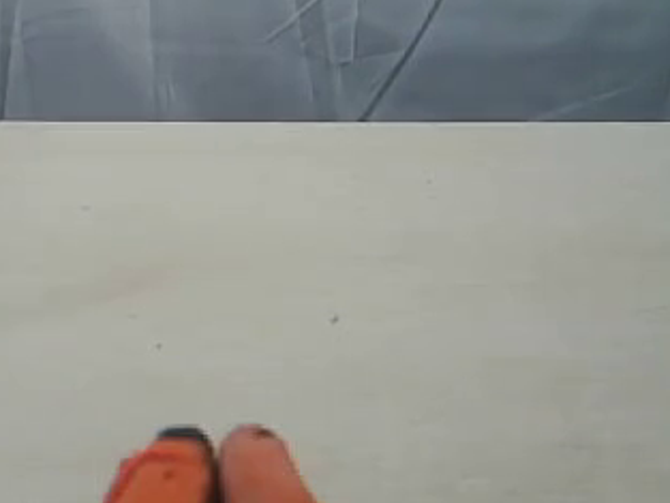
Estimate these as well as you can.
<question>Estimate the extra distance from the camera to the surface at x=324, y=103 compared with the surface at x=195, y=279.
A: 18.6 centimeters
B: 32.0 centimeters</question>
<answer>B</answer>
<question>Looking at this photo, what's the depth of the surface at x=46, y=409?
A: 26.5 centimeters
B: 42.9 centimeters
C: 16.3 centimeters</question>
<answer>B</answer>
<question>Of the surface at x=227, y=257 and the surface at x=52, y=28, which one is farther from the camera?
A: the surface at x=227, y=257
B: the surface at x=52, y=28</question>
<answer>B</answer>
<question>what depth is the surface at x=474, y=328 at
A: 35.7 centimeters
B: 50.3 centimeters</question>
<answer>B</answer>
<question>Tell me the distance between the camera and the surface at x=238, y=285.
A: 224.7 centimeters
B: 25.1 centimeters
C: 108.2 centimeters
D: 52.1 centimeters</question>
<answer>D</answer>
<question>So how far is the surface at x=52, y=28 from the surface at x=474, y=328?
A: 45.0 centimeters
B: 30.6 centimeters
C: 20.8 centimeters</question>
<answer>A</answer>
